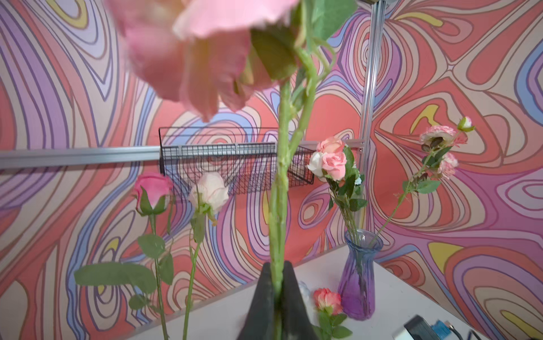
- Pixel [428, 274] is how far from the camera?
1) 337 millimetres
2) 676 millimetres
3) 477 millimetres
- 2)
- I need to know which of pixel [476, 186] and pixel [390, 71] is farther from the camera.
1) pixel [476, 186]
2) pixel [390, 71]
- 2)
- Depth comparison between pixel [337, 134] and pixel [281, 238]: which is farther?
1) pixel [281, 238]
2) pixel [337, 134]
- 2)
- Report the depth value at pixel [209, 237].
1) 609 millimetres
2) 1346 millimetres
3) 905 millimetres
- 1)
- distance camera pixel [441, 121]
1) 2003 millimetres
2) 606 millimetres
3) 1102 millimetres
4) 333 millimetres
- 2)
